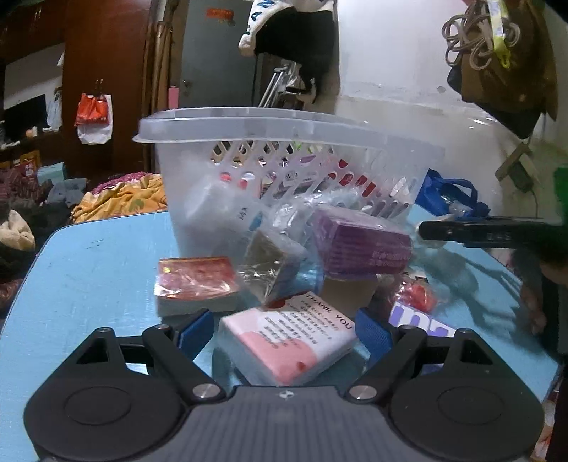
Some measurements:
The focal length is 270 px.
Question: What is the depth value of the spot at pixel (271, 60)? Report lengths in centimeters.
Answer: 200.5 centimeters, roughly.

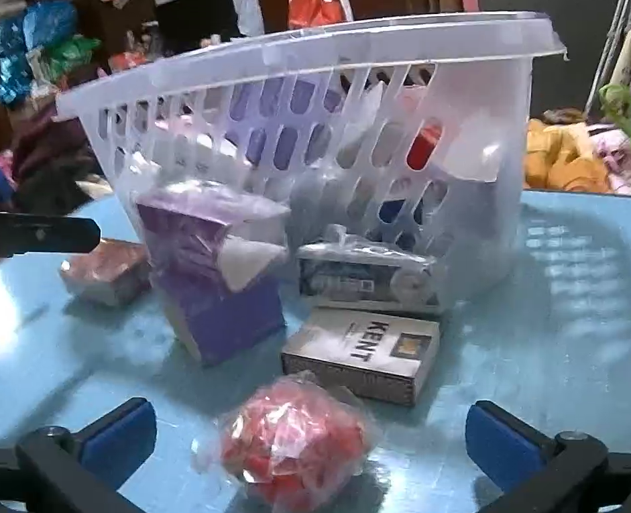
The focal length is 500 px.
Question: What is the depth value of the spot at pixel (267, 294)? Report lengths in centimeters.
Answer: 22.1 centimeters, roughly.

